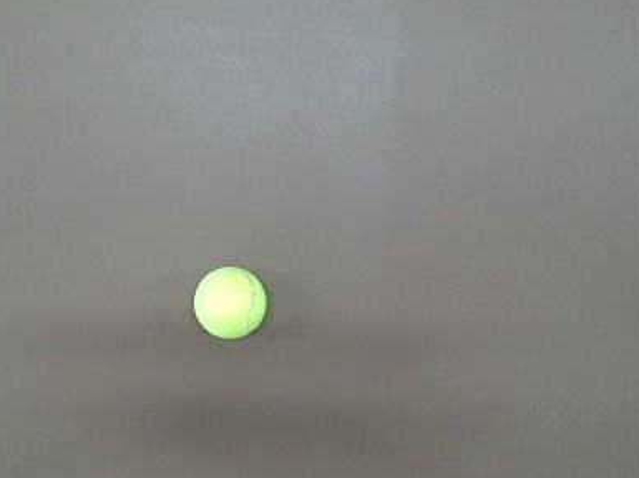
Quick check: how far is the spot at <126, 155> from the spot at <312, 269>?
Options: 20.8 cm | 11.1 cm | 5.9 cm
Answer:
20.8 cm
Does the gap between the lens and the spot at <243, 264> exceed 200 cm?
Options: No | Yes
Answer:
No
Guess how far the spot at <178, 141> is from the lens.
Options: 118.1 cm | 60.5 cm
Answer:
60.5 cm
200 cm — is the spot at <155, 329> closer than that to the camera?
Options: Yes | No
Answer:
Yes
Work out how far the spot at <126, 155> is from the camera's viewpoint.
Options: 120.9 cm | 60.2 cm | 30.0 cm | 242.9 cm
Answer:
60.2 cm
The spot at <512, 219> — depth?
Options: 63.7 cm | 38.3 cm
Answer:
63.7 cm
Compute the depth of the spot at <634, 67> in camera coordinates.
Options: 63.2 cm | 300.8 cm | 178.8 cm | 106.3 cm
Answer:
63.2 cm
